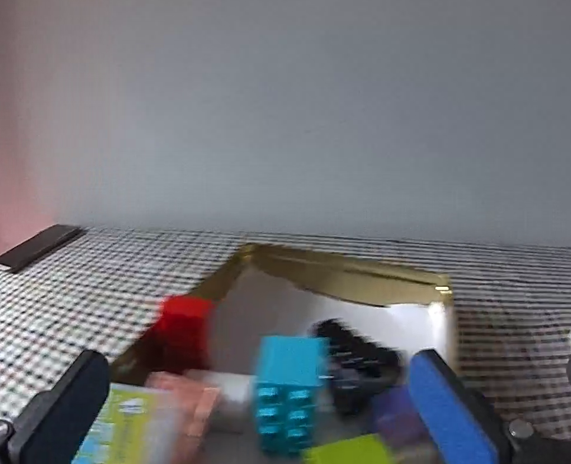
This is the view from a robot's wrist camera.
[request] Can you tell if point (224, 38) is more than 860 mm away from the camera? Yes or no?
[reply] no
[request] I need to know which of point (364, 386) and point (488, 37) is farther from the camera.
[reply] point (488, 37)
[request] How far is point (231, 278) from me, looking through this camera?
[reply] roughly 315 mm
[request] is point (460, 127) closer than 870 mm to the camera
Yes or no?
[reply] yes
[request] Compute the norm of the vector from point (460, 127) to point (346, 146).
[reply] roughly 162 mm
